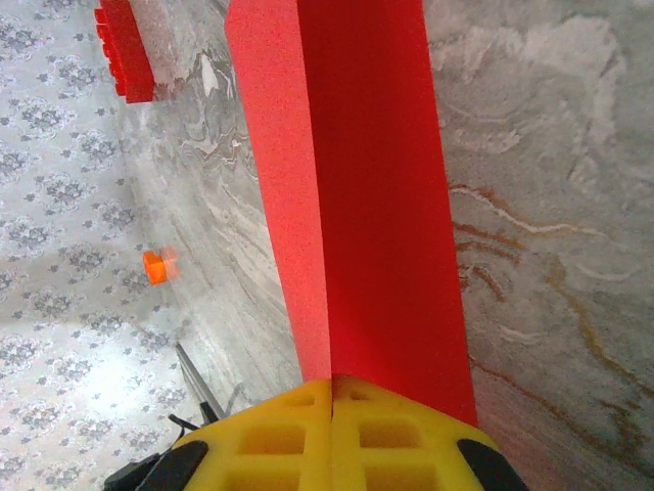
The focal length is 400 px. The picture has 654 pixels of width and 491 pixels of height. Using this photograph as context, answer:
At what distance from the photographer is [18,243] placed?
60.7 centimetres

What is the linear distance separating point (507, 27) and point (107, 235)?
2.378 ft

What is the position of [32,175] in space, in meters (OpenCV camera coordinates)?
(-0.456, -0.108, 0.608)

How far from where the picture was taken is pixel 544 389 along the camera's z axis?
0.240ft

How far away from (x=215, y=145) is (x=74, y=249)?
569 mm

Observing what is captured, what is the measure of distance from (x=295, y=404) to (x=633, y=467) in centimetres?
5.7

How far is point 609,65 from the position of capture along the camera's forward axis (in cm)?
5.1

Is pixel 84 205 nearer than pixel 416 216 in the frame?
No

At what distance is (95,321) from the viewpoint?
2.192 feet

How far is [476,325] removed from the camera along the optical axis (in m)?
0.083

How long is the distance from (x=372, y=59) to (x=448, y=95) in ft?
0.053

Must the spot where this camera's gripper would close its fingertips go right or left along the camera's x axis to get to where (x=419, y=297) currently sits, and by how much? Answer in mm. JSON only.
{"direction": "right", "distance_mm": 18}

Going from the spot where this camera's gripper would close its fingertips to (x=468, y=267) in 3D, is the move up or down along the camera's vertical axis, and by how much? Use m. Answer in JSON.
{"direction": "up", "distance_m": 0.031}

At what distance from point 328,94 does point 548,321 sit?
59 millimetres

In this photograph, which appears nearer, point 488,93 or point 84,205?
point 488,93

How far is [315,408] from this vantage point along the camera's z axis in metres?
0.075

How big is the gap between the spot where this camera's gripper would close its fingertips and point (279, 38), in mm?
94

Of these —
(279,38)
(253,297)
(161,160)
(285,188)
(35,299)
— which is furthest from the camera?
(35,299)

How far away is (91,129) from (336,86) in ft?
2.292

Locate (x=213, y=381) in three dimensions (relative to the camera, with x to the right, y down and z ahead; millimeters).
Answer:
(-128, 149, 440)

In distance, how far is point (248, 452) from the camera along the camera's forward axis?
0.069m

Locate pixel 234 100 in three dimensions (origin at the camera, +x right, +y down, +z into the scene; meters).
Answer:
(-0.039, -0.060, 0.164)

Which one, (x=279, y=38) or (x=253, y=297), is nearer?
(x=279, y=38)

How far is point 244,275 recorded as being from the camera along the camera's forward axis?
22.1 cm

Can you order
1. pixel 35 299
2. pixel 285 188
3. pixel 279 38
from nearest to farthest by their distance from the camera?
1. pixel 279 38
2. pixel 285 188
3. pixel 35 299

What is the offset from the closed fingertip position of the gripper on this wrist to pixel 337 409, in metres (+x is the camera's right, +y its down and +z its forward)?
(0.001, -0.005, -0.019)

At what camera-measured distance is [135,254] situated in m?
0.690
